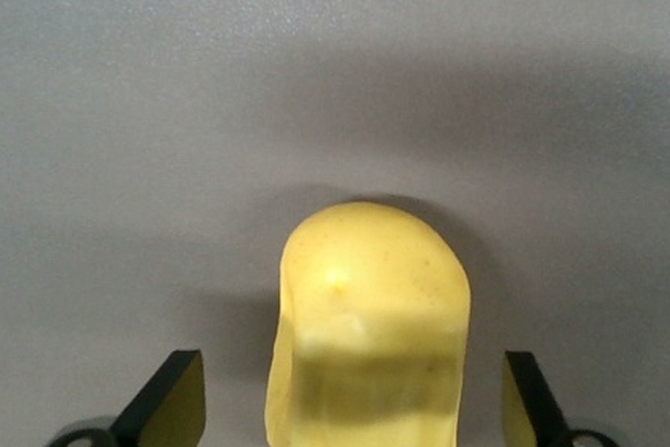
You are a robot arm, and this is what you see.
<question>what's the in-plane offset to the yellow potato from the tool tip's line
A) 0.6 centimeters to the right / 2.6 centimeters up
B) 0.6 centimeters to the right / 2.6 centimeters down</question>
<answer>A</answer>
